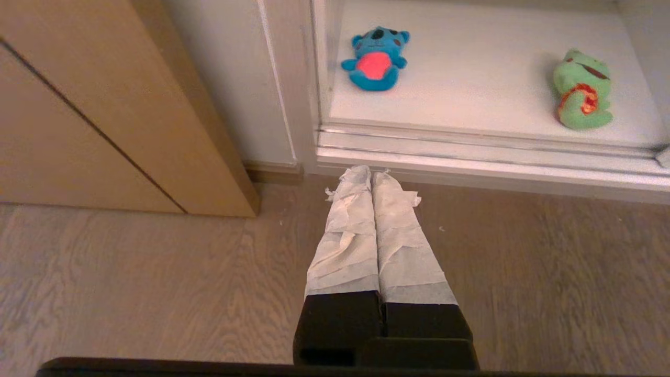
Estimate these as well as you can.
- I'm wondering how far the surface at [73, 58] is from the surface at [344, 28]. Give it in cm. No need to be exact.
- Around 67 cm, point to point.
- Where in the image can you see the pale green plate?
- I can't see the pale green plate here.
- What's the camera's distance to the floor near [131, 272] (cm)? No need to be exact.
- I'd say 70 cm.
